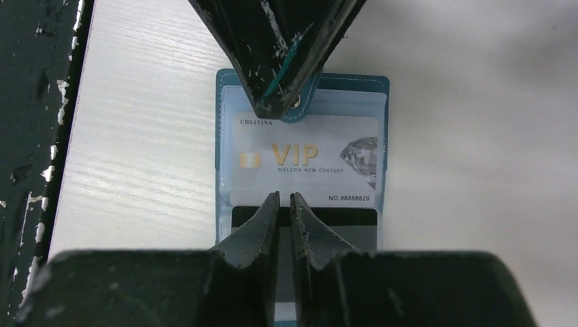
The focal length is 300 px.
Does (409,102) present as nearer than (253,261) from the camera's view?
No

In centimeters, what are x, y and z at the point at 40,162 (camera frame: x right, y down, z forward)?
(-13.8, -0.1, 16.3)

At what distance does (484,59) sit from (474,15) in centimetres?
2.9

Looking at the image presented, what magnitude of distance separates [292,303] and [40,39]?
20.3cm

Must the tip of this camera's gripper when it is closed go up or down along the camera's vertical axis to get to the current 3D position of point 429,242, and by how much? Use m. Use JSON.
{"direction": "down", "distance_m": 0.035}

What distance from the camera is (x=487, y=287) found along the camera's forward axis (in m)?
0.03

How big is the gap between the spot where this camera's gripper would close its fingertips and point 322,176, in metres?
0.03

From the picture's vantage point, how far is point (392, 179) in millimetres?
187

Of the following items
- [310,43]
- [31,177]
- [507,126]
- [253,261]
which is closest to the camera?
[253,261]

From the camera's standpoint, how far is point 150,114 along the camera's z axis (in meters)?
0.17

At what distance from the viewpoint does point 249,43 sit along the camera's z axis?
102 mm

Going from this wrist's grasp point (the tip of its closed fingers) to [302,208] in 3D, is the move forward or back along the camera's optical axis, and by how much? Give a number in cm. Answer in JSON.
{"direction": "back", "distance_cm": 3.0}

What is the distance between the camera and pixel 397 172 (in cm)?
18.7

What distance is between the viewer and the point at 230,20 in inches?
3.86

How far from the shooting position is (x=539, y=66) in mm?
194

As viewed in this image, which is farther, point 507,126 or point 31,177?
point 507,126

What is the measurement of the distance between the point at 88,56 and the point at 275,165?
0.12 m

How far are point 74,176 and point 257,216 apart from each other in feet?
0.41

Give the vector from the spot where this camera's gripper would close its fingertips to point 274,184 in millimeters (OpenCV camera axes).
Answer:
(-6, -6, 19)

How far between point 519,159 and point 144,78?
24.4cm

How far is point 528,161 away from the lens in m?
0.20

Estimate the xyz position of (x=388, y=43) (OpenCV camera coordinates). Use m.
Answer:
(0.063, -0.075, 0.182)

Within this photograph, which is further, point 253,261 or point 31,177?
point 31,177

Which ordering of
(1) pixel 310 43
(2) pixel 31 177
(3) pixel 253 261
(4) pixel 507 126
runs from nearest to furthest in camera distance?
(3) pixel 253 261
(1) pixel 310 43
(2) pixel 31 177
(4) pixel 507 126

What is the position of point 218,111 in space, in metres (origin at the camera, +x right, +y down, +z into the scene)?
(-0.040, -0.031, 0.172)

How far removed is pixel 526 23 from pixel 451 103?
0.07 meters

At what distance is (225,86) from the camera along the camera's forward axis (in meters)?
0.17
